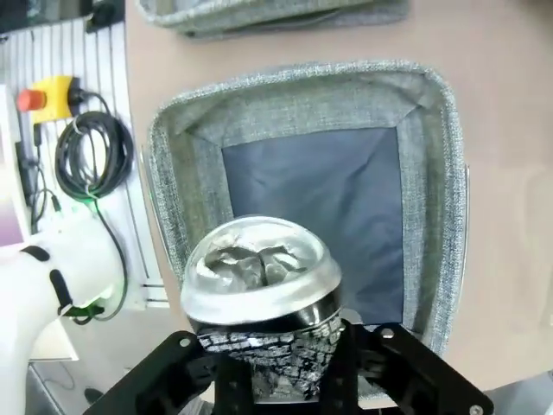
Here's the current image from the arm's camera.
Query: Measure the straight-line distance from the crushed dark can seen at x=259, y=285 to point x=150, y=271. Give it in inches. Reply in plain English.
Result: The distance from the crushed dark can seen at x=259, y=285 to point x=150, y=271 is 17.9 inches.
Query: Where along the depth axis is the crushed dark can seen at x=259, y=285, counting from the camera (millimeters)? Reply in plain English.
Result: Seen from the camera, the crushed dark can seen at x=259, y=285 lies at a depth of 110 millimeters.
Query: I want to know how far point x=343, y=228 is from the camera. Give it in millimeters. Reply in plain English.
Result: The distance from the camera to point x=343, y=228 is 290 millimeters.
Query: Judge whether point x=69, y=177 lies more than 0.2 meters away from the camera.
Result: yes
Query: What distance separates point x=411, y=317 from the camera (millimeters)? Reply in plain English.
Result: Looking through the camera, point x=411, y=317 is about 293 millimeters away.
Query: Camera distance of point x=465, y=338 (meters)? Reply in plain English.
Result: The range from the camera to point x=465, y=338 is 0.313 meters.
